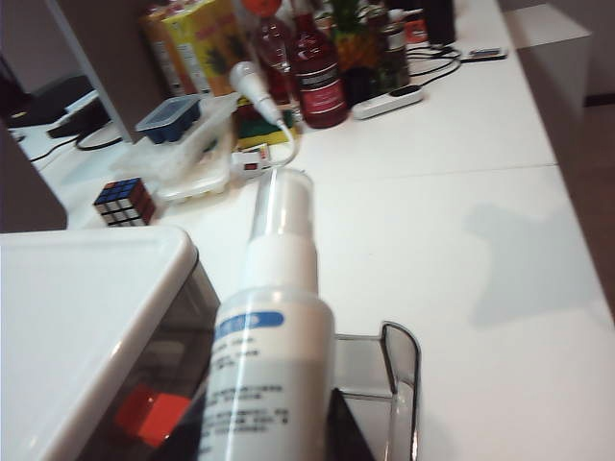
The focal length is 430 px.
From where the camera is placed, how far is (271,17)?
2.697 feet

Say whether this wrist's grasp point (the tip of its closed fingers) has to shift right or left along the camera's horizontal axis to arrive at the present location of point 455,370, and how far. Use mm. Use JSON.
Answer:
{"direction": "right", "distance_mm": 129}

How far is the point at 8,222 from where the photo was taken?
594 mm

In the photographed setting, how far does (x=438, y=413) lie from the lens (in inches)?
13.78

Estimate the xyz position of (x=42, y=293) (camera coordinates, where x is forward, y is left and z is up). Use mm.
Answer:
(164, 102, -23)

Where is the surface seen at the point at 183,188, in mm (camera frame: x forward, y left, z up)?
(684, 208, 68)

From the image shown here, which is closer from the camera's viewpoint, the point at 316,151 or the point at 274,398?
the point at 274,398

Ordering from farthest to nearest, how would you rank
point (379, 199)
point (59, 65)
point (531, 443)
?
point (59, 65)
point (379, 199)
point (531, 443)

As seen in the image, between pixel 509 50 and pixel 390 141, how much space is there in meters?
0.397

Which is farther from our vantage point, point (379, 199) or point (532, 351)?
point (379, 199)

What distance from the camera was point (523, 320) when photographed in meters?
0.398

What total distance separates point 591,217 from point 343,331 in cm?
144.9

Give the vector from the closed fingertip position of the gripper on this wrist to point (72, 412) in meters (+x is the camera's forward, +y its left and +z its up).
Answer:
(0.024, 0.057, -0.011)

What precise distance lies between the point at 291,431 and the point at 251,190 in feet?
2.084

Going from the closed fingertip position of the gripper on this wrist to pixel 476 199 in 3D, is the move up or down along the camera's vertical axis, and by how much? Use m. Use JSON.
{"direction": "up", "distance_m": 0.079}

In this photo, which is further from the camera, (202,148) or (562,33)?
(562,33)

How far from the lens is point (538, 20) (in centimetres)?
156.0

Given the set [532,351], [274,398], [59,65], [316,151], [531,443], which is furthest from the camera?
[59,65]

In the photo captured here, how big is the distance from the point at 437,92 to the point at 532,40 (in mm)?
838

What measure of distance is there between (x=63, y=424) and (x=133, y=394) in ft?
0.091

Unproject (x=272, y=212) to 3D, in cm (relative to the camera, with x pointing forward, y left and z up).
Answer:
(11.4, 1.1, 0.5)

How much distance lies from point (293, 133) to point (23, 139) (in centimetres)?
84.3

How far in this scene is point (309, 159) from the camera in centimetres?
73.5

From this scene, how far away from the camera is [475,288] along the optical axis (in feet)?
1.440

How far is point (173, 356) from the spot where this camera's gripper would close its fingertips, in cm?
8.0

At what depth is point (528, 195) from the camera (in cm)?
53.2

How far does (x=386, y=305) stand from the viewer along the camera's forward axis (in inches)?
17.62
